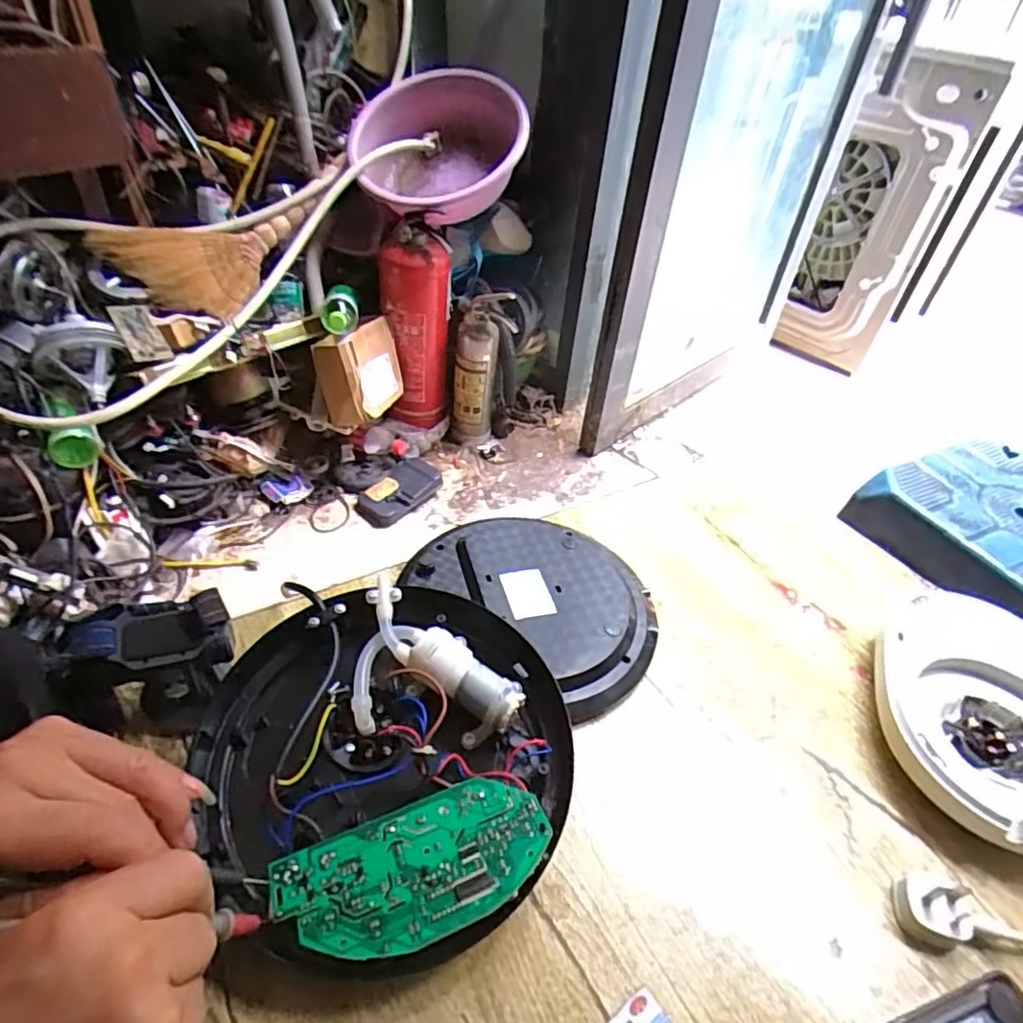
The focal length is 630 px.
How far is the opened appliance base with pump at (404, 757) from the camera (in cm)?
38.4
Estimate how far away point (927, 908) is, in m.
0.35
